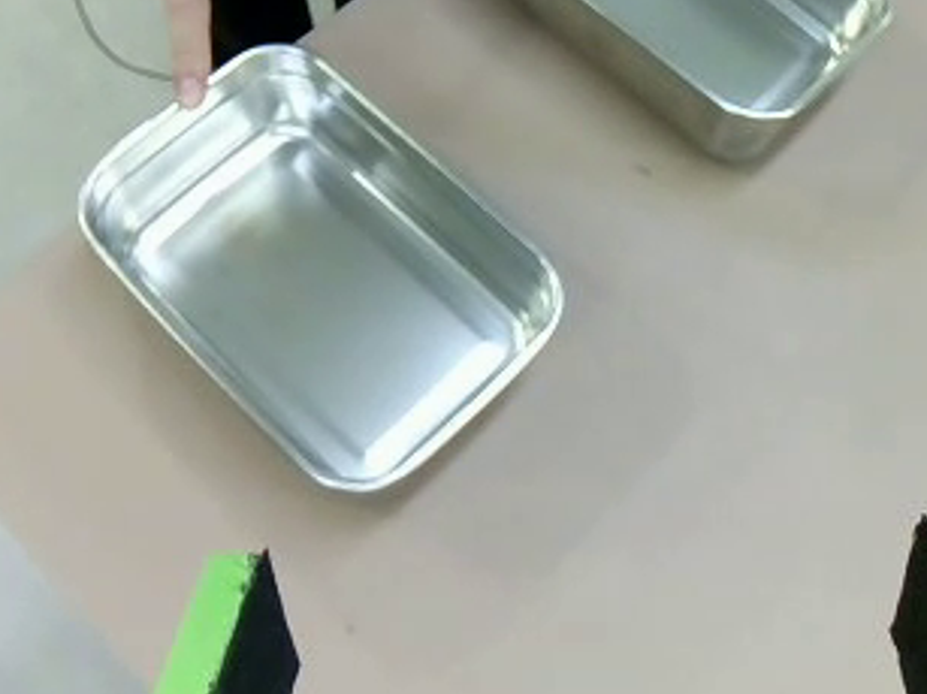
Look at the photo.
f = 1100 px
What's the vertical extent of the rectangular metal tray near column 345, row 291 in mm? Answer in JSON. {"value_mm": 48}
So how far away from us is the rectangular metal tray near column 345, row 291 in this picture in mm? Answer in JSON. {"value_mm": 481}
